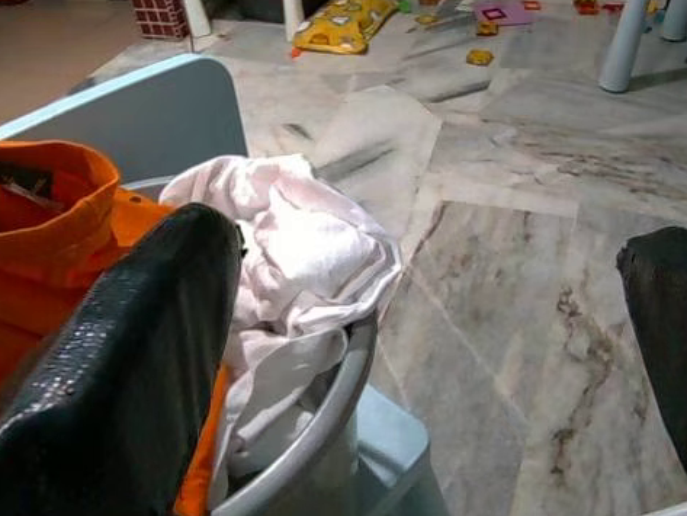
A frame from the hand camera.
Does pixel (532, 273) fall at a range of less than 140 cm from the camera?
yep
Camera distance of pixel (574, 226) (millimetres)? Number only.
1157
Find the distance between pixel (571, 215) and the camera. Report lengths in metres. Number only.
1.176
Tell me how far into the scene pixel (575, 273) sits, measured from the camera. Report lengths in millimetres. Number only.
1077
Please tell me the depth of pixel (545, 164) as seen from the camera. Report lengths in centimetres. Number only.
129.0
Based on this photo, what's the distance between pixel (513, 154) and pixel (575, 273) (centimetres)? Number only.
36.9
